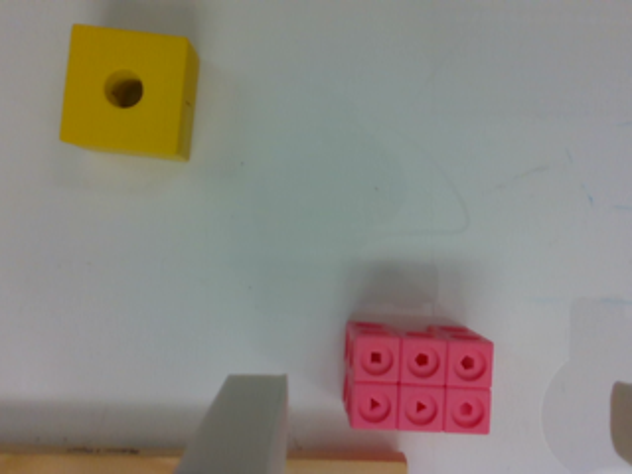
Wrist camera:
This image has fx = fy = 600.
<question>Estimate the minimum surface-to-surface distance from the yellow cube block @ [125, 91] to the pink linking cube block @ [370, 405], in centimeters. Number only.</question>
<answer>12.2</answer>
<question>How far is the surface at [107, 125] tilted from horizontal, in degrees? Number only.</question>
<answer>2</answer>
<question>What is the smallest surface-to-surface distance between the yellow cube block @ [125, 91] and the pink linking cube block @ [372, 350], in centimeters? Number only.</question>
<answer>10.6</answer>
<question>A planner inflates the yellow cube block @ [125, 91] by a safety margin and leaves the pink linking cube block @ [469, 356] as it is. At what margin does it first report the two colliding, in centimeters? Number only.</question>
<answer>13.6</answer>
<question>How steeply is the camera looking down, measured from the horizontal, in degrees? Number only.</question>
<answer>88</answer>
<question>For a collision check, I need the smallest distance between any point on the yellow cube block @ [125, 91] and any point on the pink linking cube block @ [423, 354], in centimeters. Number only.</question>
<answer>12.2</answer>
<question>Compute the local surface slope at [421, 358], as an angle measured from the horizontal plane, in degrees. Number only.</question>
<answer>3</answer>
